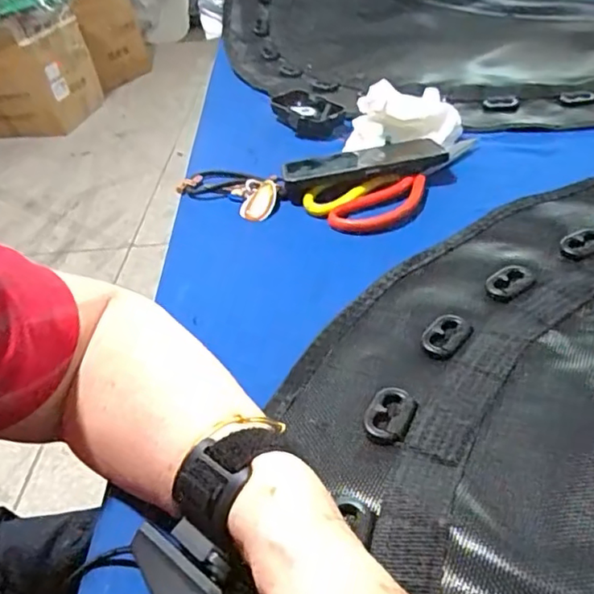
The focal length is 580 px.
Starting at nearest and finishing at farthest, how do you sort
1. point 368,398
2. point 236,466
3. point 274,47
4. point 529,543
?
point 236,466, point 529,543, point 368,398, point 274,47

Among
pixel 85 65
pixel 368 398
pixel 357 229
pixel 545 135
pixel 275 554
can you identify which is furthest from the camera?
pixel 85 65

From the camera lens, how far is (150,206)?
2.217 meters

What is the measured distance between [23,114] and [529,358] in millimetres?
2740

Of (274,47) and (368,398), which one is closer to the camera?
(368,398)

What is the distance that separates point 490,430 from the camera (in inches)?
13.58

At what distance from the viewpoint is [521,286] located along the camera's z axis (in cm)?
43.9

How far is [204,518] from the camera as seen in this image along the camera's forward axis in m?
0.258

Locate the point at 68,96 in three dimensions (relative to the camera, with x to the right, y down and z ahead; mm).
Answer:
(-1025, -898, 2602)

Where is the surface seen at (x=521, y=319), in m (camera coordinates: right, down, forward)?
(0.160, 0.016, 0.412)

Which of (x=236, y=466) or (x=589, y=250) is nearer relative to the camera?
(x=236, y=466)

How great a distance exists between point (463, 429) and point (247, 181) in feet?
1.163

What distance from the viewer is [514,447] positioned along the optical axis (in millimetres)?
334

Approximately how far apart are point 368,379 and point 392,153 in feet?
1.085

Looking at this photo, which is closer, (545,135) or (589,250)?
(589,250)

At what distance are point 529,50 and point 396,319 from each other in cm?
63.2

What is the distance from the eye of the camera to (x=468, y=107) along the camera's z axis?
71.3 centimetres

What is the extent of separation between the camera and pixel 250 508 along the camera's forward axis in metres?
0.235

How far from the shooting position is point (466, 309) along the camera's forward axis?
429 mm

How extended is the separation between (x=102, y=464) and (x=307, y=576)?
169mm

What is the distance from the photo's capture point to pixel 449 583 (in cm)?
26.8

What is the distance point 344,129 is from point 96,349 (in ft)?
1.452

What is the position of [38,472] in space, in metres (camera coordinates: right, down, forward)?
(-0.563, 0.381, 1.261)
